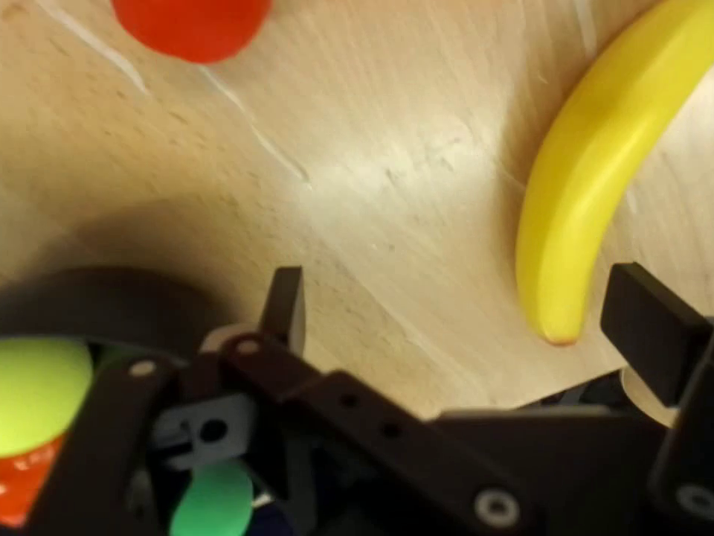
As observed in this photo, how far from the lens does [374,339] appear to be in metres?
0.310

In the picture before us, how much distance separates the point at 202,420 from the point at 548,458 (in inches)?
2.40

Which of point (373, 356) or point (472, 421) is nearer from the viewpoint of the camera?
point (472, 421)

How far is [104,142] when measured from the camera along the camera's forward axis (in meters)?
0.215

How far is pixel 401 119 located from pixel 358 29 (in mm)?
39

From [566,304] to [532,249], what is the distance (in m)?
0.037

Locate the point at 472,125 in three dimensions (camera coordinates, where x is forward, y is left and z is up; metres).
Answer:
(0.220, -0.047, 0.058)

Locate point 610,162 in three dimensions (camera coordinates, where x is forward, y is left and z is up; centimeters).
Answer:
(19.5, -9.2, 3.8)

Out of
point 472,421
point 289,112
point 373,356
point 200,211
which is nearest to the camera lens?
point 472,421

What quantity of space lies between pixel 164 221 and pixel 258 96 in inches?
2.94

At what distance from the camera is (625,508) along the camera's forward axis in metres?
0.073

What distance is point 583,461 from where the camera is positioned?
3.22 inches

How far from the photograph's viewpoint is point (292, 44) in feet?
0.636

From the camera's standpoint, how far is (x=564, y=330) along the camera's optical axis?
269 millimetres

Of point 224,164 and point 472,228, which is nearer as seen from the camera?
point 224,164

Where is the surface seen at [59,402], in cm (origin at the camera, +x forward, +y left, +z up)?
(21.7, 11.6, -5.3)

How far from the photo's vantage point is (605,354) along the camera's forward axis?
33.8 centimetres

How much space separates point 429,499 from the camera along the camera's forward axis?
68mm

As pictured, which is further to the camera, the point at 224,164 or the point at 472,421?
the point at 224,164

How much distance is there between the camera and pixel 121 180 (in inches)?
8.96

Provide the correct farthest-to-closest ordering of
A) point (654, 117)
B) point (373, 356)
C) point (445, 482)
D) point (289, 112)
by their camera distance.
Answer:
point (373, 356) > point (289, 112) > point (654, 117) > point (445, 482)

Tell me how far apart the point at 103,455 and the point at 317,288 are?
7.79 inches

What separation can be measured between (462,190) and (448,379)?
0.145 metres
